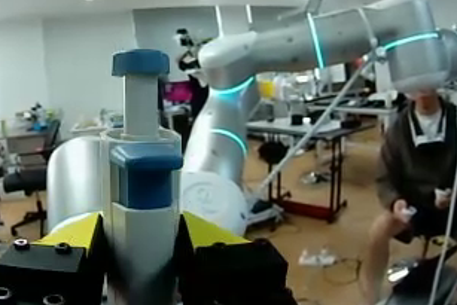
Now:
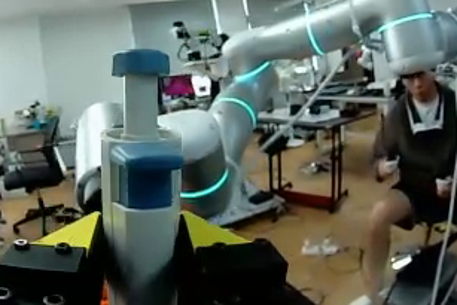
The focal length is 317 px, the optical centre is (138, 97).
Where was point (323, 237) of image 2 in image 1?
[321, 247]
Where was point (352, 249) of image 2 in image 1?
[349, 260]
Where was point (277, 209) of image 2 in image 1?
[276, 218]
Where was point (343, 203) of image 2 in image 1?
[341, 214]
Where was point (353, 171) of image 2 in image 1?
[353, 182]
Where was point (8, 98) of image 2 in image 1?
[9, 100]
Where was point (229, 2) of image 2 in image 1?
[233, 9]
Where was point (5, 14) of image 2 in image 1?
[8, 15]
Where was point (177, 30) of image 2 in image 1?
[181, 37]
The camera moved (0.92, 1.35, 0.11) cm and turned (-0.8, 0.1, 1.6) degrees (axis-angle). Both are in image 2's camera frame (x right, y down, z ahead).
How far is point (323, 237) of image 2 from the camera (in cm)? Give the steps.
Match in image 1: (321, 247)
Lens distortion: too large to triangulate
Depth ≈ 169.8 cm
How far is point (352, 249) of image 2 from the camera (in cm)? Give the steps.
Match in image 1: (349, 260)
Lens distortion: too large to triangulate
Depth ≈ 146.9 cm
